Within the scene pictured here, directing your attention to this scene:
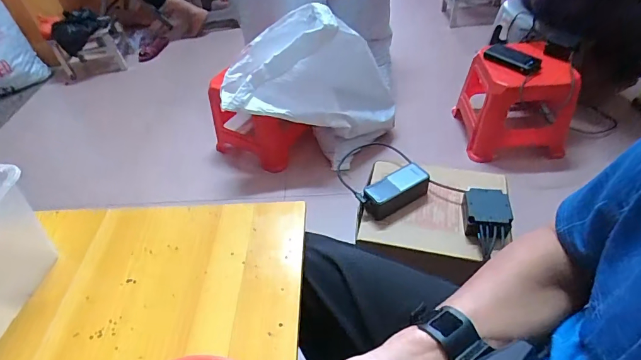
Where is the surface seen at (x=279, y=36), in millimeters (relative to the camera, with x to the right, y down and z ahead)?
(-111, -390, 1043)

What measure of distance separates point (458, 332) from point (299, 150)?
951mm

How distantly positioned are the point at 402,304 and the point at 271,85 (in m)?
0.76

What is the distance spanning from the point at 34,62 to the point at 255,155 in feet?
3.55

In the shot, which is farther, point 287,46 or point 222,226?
point 287,46

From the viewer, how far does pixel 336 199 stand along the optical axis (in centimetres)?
116.3

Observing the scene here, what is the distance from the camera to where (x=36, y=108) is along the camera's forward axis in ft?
4.60

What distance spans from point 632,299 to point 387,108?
1.04 metres

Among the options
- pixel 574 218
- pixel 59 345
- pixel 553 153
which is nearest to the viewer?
pixel 574 218

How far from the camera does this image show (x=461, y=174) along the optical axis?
79.2cm

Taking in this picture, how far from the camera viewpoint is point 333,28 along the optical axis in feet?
3.16

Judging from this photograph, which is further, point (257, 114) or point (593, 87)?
point (593, 87)

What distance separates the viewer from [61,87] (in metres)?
1.48

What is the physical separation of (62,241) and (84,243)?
0.098 feet

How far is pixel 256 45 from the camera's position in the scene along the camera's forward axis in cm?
106.0

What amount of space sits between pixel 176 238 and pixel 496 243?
53.6 centimetres

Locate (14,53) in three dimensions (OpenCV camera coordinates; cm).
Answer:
(-119.2, -49.5, 149.3)

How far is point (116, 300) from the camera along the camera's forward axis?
48.0 cm

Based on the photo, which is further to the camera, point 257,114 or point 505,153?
point 505,153

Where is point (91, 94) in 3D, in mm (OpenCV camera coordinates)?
(-936, -349, 1571)

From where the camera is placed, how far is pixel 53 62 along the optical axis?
5.325 feet

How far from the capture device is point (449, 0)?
5.488ft

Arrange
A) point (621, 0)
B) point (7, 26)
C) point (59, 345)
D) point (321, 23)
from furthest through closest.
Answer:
point (7, 26)
point (621, 0)
point (321, 23)
point (59, 345)
